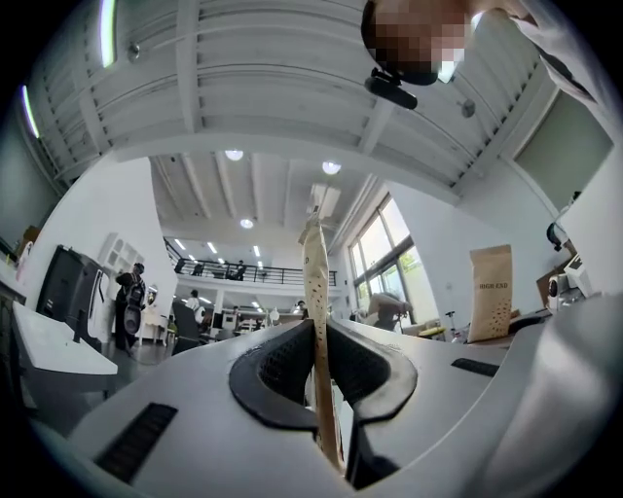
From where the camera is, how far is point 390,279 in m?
3.88

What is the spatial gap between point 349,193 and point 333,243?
7.532 ft

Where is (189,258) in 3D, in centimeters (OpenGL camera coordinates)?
(-636.1, -52.1, -613.2)

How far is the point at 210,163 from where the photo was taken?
13.821 feet

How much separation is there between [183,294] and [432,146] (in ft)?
31.11

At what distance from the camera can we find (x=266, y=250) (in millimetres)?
6586

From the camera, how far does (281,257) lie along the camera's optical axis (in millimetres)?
6410

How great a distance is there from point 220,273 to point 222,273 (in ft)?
0.27

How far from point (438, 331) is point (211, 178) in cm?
784.1

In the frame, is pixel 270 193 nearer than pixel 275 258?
Yes

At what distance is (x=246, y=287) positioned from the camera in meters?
5.44

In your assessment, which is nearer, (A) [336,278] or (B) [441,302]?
(B) [441,302]

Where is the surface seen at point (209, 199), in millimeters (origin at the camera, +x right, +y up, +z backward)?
(-4600, 2117, -5482)

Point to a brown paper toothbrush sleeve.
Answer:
(314, 276)

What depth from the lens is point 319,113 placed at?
117.3 centimetres

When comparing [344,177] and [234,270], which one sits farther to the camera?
[234,270]

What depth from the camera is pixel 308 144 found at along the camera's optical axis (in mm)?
1252

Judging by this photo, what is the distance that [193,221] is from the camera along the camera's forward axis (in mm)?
5825
